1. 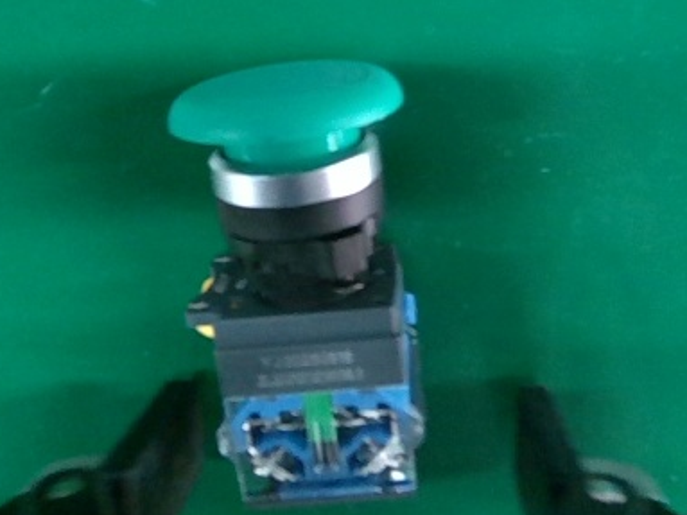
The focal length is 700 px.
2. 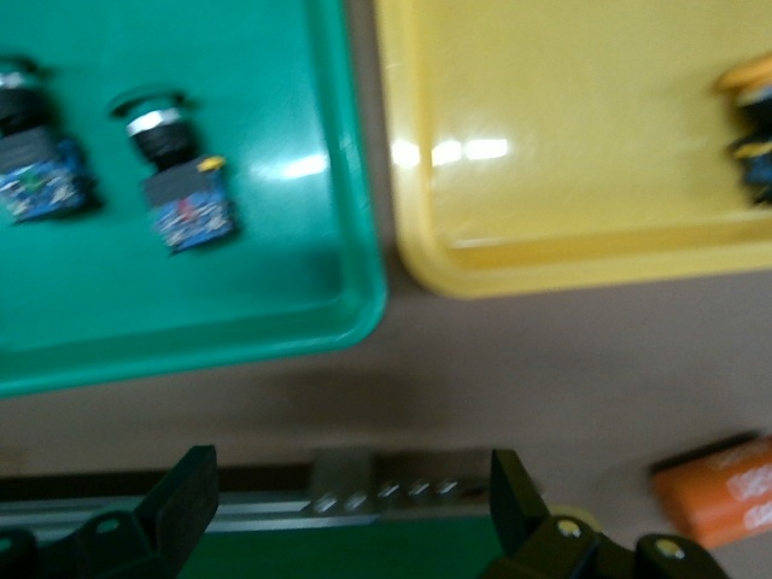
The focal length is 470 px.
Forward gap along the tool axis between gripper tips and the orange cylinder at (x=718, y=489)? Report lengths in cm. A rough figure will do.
9
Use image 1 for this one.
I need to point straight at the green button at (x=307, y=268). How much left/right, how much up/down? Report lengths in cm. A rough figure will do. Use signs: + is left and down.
[1, -5]
